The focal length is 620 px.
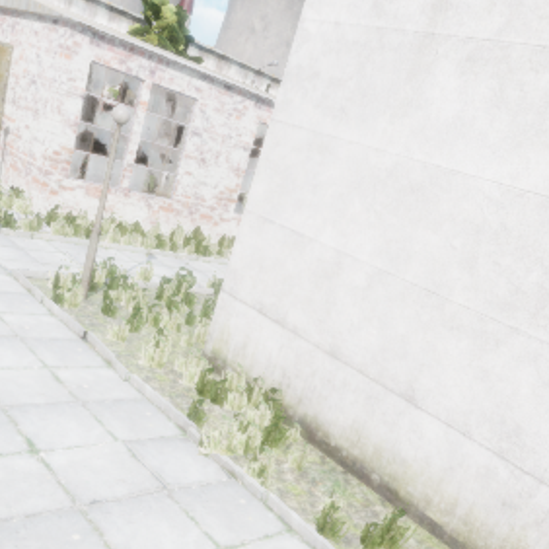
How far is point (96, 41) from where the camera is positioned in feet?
58.0

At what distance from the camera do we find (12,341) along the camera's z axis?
877cm

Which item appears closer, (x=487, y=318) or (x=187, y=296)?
(x=487, y=318)

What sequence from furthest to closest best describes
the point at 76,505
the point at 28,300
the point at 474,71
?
the point at 28,300 → the point at 474,71 → the point at 76,505

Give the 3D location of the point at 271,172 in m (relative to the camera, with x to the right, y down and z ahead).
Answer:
(-0.06, -1.41, 9.63)

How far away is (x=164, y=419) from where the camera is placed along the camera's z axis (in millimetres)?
7864

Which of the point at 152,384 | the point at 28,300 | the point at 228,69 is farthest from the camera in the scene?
the point at 228,69

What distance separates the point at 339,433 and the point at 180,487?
8.63 ft

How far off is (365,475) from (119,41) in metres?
14.5

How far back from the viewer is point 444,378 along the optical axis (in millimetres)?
7253

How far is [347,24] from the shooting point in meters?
8.89

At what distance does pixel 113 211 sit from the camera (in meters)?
19.5

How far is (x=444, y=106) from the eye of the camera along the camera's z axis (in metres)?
7.72

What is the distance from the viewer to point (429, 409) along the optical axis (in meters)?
7.34

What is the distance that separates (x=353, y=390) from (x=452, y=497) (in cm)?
186

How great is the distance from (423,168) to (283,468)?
4011 millimetres

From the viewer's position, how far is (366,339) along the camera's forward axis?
26.5 feet

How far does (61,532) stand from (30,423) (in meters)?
1.94

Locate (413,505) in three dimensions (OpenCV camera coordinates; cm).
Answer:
(170, 285, 731)

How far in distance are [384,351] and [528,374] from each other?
1818 millimetres

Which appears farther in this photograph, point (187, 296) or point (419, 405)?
point (187, 296)

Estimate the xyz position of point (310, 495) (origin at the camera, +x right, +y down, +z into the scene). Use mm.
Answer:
(429, 2661, 7111)
